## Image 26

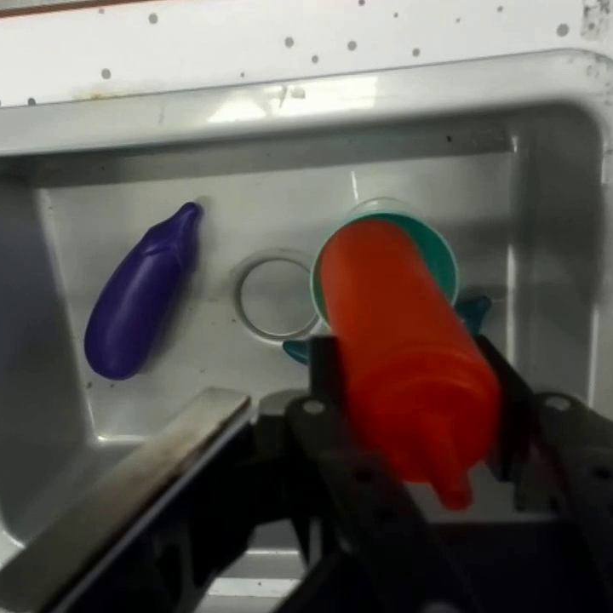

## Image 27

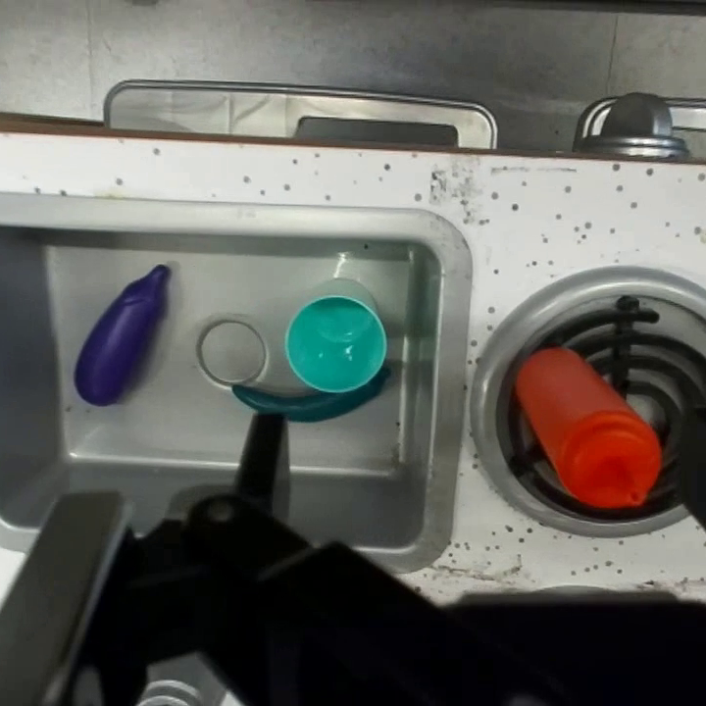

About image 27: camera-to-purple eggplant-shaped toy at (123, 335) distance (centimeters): 40.4
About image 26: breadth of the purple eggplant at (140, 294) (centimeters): 3.0
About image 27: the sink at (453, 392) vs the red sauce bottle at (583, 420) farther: sink
